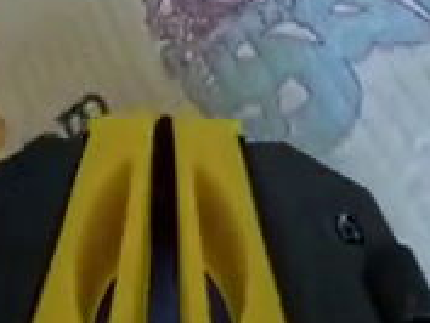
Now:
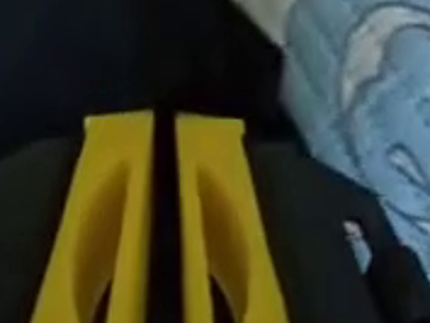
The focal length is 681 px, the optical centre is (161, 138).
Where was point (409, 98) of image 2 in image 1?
out of view
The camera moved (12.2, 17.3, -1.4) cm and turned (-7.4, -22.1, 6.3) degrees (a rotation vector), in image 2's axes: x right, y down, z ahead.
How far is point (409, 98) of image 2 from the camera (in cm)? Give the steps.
Same point in image 1: out of view, so can't triangulate
Depth ≈ 16.9 cm
